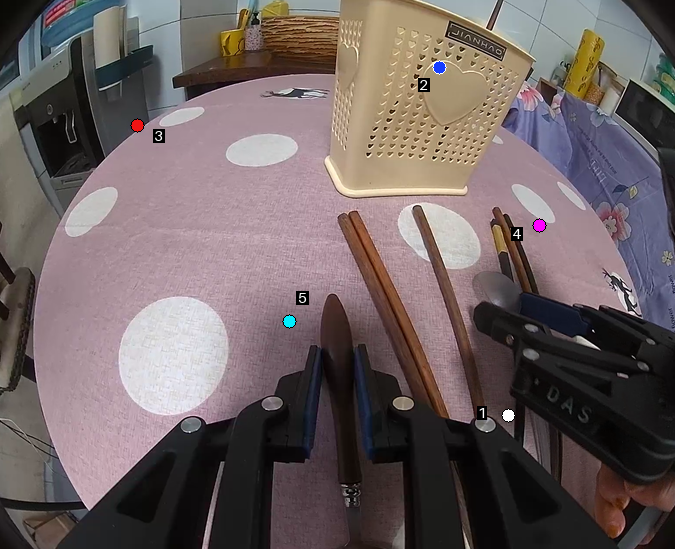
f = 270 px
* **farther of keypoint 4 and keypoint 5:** keypoint 4
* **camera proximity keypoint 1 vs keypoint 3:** keypoint 1
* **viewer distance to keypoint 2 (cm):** 11.9
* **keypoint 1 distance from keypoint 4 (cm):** 21.6
